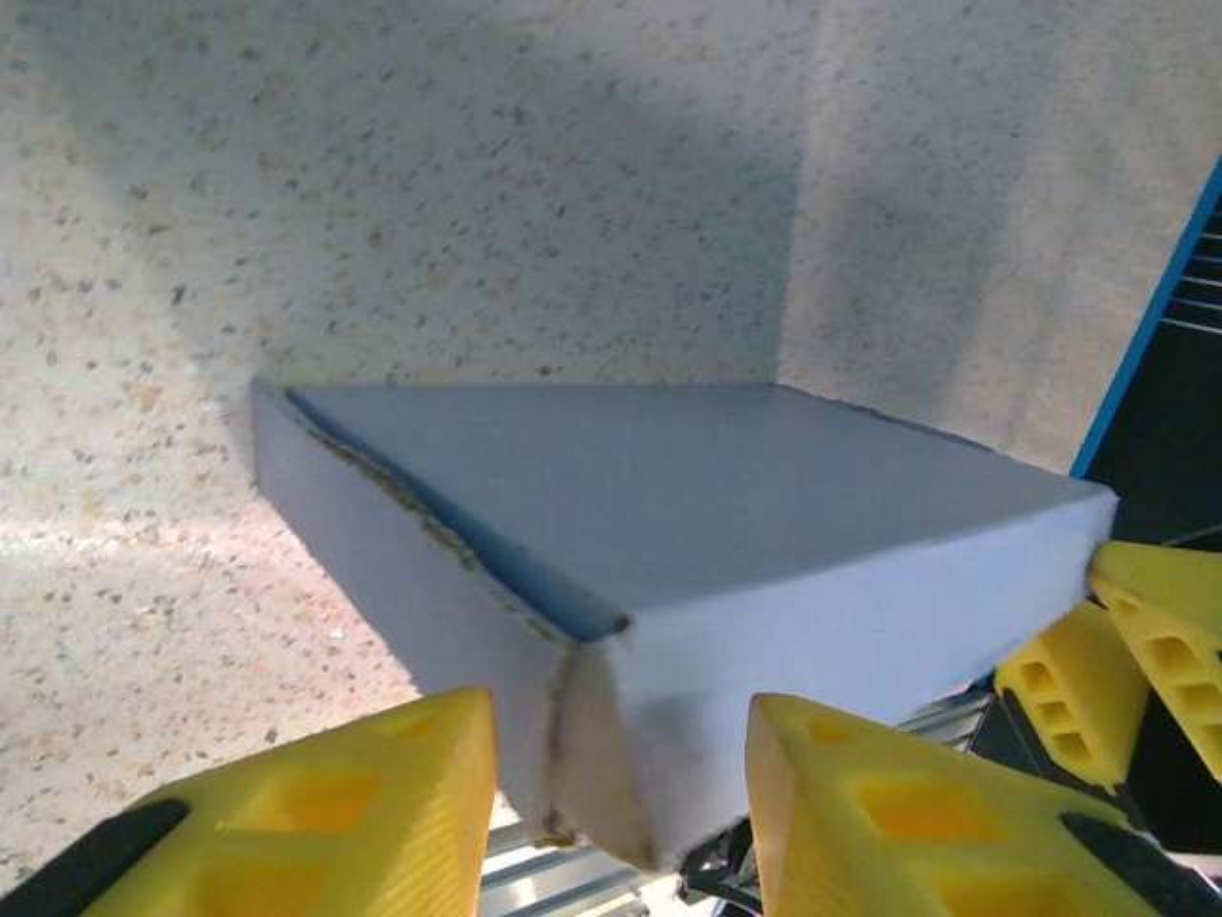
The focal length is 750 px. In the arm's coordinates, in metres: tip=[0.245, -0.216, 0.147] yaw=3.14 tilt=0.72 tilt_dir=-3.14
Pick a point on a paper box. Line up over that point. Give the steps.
Paper box: at (631, 558)
Where the gripper would land: (603, 715)
Gap right in the picture ≈ 0.016 m
Gap up in the picture ≈ 0.011 m
Picture right, in the arm's axes = (cos(yaw), sin(yaw)) = (cos(3.14), sin(3.14)) = (-1.000, 0.002)
Picture up, in the arm's axes = (-sin(yaw), cos(yaw)) = (-0.002, -1.000)
Move = gap right * picture right + gap up * picture up = 0.016 * (-1.000, 0.002) + 0.011 * (-0.002, -1.000) = (-0.016, -0.011) m
New position = tip + move = (0.245, -0.216) + (-0.016, -0.011) = (0.229, -0.227) m
Distance to move = sqrt((-0.016)^2 + (-0.011)^2) = 0.019 m
Lined up to begin with (within 0.02 m)? 0.019 < 0.02, so yes
